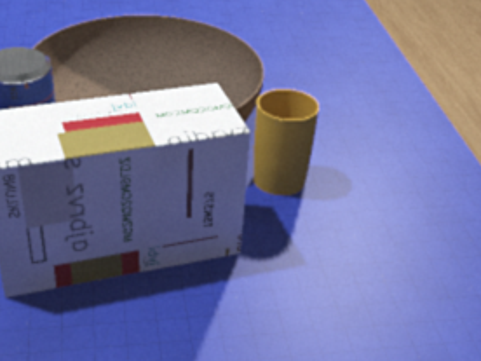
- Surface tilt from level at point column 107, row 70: 38°
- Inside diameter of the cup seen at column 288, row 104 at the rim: 51 mm
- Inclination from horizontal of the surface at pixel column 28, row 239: 90°
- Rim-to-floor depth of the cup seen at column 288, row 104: 77 mm
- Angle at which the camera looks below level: 35°
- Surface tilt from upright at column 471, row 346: 90°
